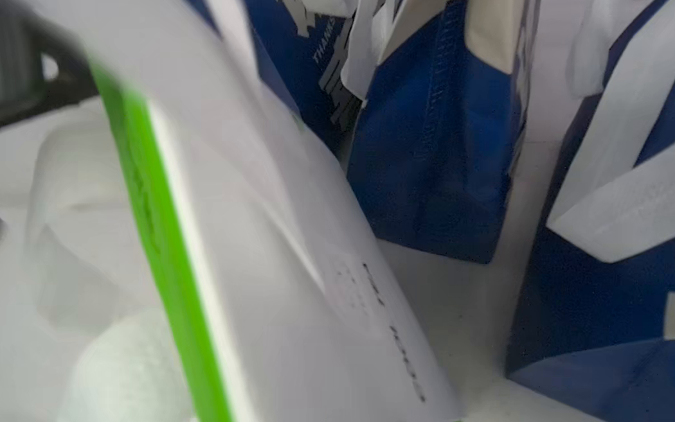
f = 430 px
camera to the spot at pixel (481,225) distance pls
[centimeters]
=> approx. 27.6 cm
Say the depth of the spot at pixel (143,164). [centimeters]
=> approx. 9.2 cm
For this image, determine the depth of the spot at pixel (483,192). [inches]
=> approx. 9.5 in
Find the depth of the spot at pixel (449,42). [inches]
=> approx. 7.0 in
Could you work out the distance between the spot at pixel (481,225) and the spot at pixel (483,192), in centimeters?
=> approx. 4.1 cm
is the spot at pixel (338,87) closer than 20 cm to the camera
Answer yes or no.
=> no
